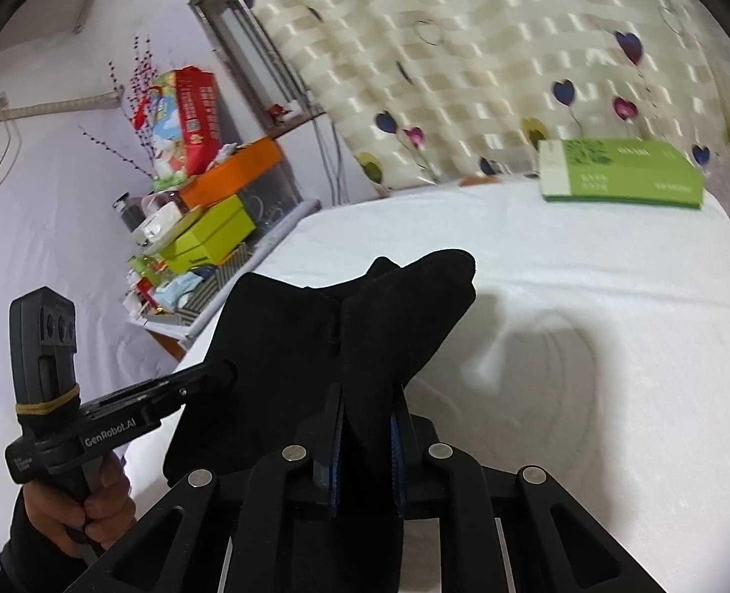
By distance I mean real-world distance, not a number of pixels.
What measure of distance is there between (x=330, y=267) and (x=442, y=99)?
0.328 meters

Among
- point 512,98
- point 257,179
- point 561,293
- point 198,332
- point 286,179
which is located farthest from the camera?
point 286,179

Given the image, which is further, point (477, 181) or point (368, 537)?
point (477, 181)

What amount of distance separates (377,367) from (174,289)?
58.0cm

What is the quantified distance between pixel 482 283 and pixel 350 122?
387mm

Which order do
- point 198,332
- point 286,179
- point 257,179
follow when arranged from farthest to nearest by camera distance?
point 286,179, point 257,179, point 198,332

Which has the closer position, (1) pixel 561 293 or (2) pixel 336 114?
(1) pixel 561 293

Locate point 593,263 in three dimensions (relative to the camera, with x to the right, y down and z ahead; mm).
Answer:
(213, -34, 229)

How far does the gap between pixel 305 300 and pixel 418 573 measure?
185 mm

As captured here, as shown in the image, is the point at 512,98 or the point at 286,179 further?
the point at 286,179

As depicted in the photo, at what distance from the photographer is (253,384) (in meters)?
0.175

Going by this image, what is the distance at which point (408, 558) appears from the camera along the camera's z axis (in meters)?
0.128

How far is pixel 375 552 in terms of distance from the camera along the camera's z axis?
9.3 centimetres

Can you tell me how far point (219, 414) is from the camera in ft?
0.537

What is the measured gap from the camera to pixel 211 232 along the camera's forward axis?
59.0 cm

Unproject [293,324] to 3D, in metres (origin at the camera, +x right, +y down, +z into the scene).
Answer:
(-0.045, 0.018, 0.191)

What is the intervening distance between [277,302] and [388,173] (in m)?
0.424

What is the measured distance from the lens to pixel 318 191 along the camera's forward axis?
79.0 cm

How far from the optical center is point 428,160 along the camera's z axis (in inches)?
20.76

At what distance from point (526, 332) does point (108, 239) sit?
1.296m

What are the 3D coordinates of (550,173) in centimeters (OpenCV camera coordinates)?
(22.6, -15.4, 30.5)

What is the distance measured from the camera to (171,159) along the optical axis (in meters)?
0.597

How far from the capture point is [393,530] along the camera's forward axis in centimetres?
9.7
